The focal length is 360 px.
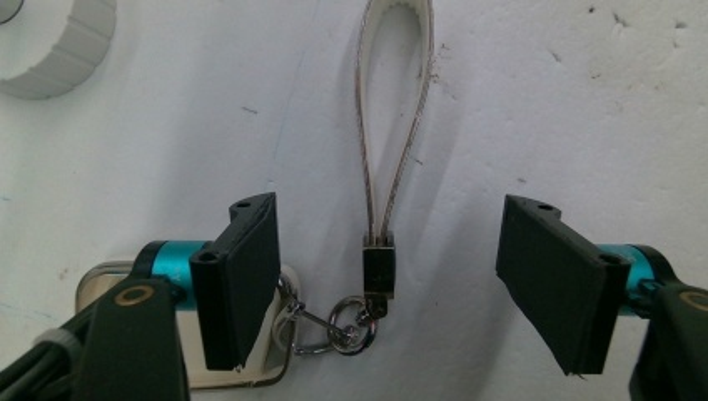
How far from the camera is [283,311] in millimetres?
115

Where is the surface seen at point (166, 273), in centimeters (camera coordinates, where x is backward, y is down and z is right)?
(-7.0, 1.4, -3.7)

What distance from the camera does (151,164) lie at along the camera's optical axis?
0.121m

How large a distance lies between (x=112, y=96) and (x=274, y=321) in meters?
0.093

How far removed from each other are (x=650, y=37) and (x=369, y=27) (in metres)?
0.082

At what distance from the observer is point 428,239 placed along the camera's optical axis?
113mm

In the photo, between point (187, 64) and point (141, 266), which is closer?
point (141, 266)

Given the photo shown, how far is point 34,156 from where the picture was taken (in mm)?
124

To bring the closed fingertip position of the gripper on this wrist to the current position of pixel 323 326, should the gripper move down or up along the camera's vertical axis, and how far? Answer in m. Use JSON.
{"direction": "down", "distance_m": 0.033}

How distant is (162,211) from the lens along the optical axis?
12.1 centimetres

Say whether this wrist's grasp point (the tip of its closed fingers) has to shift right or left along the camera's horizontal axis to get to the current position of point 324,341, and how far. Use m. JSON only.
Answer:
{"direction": "left", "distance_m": 0.019}

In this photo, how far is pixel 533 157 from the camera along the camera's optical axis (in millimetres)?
109

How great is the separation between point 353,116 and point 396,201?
3.0 cm

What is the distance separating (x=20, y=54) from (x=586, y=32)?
0.171 meters

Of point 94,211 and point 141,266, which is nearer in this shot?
point 141,266

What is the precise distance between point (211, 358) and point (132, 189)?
0.082 metres

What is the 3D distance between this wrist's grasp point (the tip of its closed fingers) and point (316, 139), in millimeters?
34

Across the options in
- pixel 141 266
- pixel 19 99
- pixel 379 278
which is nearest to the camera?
pixel 141 266

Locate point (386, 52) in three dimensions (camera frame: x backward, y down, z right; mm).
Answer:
(-112, -46, 10)

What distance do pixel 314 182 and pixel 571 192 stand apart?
0.079 meters

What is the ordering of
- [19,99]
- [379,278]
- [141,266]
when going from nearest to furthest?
[141,266] → [379,278] → [19,99]

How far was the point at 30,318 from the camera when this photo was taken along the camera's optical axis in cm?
12.6

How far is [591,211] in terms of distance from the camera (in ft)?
0.355

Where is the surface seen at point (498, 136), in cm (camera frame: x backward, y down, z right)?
(-11.0, -2.0, 4.4)

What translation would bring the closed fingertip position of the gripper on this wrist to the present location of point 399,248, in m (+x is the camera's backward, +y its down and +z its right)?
(0.000, 0.007, 0.005)

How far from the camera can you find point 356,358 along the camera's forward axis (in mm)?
116
